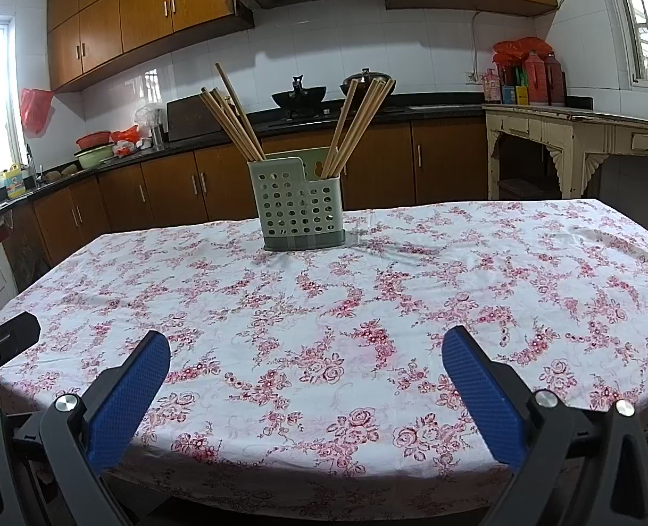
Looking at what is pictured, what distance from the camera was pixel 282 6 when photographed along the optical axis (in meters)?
1.68

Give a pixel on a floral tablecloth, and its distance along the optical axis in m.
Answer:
[467, 296], 0.344 m

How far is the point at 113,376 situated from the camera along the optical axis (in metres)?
0.07

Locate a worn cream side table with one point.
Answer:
(584, 136)

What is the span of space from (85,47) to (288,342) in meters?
2.56

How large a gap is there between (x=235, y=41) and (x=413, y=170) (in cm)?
149.7

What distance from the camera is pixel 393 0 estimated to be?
147.7cm

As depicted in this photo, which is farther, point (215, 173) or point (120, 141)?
point (120, 141)

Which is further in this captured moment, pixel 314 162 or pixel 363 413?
pixel 314 162

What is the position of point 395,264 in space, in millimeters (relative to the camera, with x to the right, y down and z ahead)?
(95, 2, 433)

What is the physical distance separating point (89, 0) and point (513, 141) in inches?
115.32

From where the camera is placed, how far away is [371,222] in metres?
0.58

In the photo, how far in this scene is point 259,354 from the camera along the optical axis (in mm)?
303

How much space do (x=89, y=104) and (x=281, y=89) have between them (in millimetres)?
1731

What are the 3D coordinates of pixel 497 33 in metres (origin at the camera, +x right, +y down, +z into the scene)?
(1.236, -1.545, 1.621)

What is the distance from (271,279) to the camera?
43.3 centimetres

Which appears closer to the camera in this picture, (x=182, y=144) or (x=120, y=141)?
(x=182, y=144)

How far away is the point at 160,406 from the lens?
0.802 ft

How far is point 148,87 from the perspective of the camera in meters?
1.97

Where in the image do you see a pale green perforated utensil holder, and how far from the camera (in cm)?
(300,205), 47.8 cm
